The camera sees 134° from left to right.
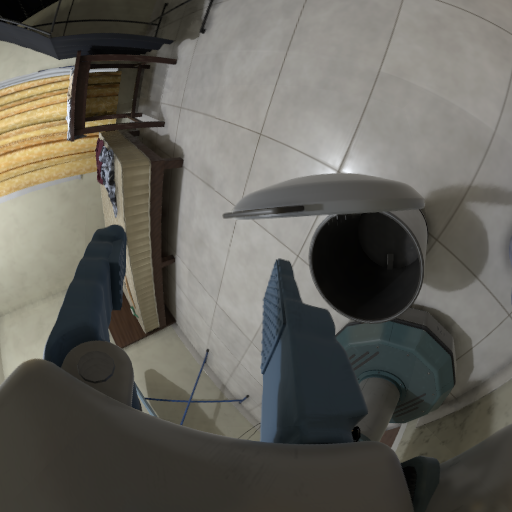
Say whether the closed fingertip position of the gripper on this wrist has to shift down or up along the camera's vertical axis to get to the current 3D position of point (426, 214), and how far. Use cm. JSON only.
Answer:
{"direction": "up", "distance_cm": 14.1}

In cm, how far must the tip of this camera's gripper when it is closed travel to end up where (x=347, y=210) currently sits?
7.8

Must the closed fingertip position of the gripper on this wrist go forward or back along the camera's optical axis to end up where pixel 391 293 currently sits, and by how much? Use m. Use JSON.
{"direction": "forward", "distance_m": 0.328}

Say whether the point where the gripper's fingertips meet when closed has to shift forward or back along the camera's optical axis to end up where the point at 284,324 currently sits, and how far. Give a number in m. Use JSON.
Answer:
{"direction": "back", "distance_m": 0.068}

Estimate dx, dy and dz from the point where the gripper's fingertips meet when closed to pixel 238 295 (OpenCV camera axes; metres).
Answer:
(-0.118, 0.233, 1.210)

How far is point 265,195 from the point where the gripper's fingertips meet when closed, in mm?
86

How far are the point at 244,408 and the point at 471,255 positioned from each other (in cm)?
245.7

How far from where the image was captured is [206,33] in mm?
818

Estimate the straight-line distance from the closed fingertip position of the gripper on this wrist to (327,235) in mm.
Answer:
391

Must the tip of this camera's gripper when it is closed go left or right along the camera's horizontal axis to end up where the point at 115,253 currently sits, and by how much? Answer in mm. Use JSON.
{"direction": "left", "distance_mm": 76}

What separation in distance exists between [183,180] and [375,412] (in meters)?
1.622

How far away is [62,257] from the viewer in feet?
6.797

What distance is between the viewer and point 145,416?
0.087 feet

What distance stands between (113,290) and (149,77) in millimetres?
2388

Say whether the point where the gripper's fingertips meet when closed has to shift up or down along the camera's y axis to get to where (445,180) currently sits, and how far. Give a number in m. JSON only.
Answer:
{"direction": "up", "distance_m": 0.234}

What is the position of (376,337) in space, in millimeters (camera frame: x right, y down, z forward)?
(364, 246, 559)

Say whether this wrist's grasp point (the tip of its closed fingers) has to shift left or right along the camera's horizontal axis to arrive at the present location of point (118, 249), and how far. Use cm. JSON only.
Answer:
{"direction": "left", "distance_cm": 7.7}

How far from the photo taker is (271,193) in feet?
0.619

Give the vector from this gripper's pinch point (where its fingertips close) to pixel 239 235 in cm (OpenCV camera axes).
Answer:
(-9.7, -12.5, 102.3)

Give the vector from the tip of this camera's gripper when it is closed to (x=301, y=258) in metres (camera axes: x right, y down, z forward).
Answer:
(0.186, -0.005, 0.777)
